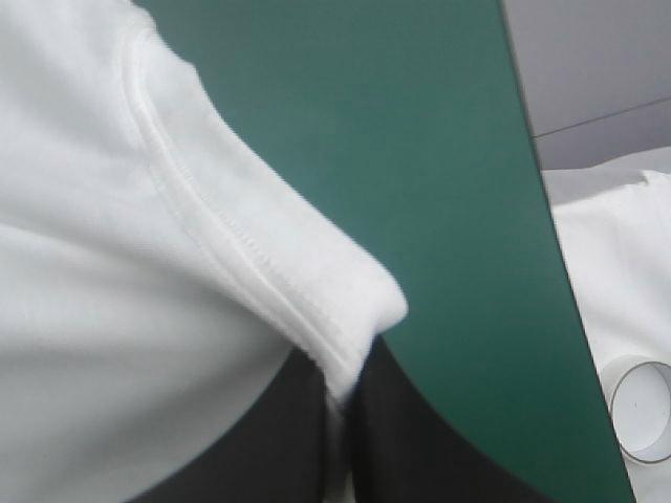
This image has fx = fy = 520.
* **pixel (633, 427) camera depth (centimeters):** 42
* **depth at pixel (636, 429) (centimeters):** 42
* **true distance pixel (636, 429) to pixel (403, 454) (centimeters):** 44
